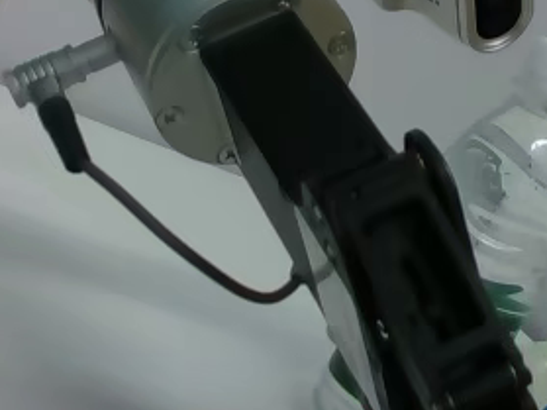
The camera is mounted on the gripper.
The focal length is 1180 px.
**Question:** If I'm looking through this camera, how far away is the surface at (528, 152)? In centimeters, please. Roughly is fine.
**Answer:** 43

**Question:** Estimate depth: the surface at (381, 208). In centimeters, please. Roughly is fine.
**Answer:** 24

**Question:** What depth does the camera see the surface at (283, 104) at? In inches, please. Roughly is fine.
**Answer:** 11

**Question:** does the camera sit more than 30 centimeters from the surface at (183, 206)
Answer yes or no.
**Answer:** Yes.

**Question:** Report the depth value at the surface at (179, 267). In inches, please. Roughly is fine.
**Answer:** 23

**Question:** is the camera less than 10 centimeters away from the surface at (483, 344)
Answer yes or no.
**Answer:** No.

